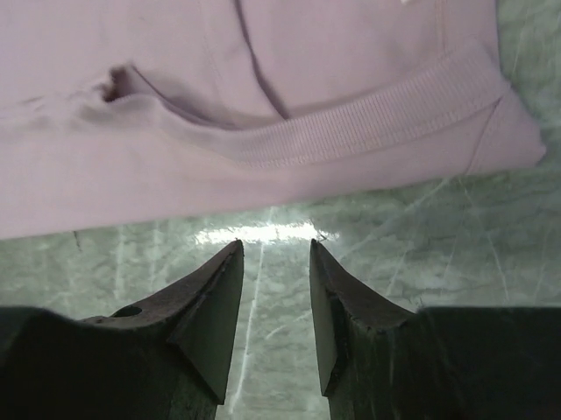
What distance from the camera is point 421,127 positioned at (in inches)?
6.35

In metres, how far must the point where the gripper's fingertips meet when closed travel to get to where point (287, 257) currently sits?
0.053

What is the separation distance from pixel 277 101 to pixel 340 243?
3.27 inches

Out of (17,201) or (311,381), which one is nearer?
(311,381)

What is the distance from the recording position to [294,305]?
0.209 meters

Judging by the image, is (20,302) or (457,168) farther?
(20,302)

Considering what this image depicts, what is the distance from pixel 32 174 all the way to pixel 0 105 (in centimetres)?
5.2

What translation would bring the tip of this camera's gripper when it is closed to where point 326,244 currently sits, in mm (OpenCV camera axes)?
(27, 2, 43)

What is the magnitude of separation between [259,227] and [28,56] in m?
0.190

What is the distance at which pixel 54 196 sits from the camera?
0.814 feet

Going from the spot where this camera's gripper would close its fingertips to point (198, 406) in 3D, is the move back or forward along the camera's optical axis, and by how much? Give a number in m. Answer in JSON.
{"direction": "back", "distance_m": 0.068}

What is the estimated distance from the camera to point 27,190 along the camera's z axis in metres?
0.256

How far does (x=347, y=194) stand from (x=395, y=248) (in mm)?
38

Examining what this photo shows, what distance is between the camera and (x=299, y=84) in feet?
0.570

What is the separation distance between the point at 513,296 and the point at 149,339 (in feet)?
0.579

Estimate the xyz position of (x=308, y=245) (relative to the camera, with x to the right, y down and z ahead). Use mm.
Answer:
(12, 21, 195)

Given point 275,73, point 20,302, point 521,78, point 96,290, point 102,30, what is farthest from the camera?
point 20,302

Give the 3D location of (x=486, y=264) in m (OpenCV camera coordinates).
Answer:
(0.098, 0.028, 0.168)

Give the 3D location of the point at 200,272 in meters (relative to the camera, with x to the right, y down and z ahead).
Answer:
(-0.027, 0.020, 0.107)

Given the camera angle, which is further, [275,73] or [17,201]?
[17,201]

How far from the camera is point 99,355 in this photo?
0.045m

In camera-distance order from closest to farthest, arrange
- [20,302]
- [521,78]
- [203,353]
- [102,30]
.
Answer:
[203,353], [521,78], [102,30], [20,302]

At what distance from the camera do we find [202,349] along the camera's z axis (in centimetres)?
8.4

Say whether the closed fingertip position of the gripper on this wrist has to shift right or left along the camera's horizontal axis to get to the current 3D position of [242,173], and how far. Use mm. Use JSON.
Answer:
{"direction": "left", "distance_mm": 20}

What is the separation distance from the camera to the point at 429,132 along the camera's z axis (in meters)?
0.161

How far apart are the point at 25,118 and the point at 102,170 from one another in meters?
0.071

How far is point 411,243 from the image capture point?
177 millimetres
